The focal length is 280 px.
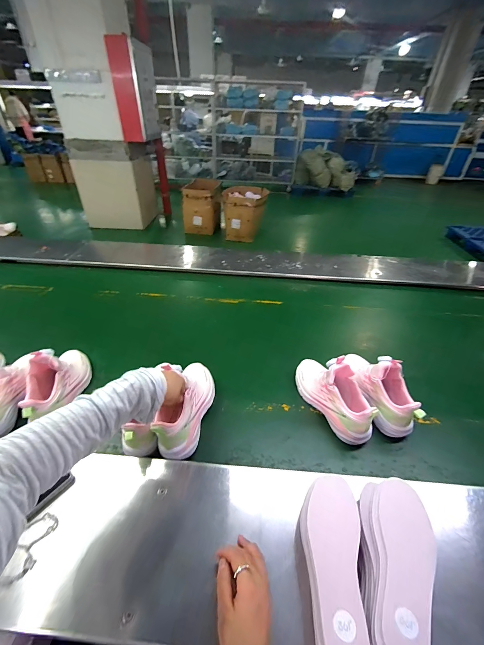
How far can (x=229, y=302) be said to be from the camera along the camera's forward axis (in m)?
1.040

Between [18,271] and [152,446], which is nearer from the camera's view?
[152,446]

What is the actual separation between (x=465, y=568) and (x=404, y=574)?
0.367ft

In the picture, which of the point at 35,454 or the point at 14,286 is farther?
the point at 14,286

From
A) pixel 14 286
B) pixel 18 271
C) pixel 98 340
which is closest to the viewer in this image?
pixel 98 340

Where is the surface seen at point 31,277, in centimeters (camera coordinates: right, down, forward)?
(-92.6, -20.0, 122.7)

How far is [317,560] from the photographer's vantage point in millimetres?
383

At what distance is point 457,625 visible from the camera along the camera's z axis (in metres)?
0.371

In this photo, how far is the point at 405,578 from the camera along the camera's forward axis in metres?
0.368

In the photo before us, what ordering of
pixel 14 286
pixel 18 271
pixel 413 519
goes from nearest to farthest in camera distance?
1. pixel 413 519
2. pixel 14 286
3. pixel 18 271

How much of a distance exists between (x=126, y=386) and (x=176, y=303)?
2.064 feet

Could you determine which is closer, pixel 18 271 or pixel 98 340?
pixel 98 340

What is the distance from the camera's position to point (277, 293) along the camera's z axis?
1065 mm

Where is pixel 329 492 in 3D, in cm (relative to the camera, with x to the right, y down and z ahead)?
(13.9, 26.9, 44.0)

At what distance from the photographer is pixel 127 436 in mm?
507

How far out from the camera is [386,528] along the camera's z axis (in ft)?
1.351

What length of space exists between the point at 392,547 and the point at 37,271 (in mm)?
1510

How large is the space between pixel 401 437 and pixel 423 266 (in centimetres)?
84.7

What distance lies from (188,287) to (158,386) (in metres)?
0.695

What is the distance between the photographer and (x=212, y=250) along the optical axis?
1316 mm

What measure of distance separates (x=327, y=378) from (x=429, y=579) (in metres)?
0.333

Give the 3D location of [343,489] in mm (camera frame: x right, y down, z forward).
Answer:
(161, 264, 442)

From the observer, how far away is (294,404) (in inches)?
26.67
